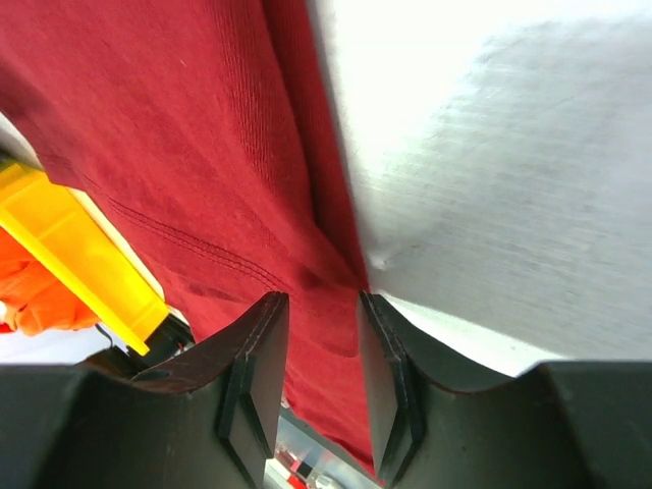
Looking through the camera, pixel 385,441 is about 96 mm away.
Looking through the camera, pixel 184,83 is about 110 mm away.
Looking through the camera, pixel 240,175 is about 124 mm away.
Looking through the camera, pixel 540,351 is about 118 mm away.
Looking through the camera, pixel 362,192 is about 117 mm away.
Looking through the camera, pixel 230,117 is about 101 mm away.
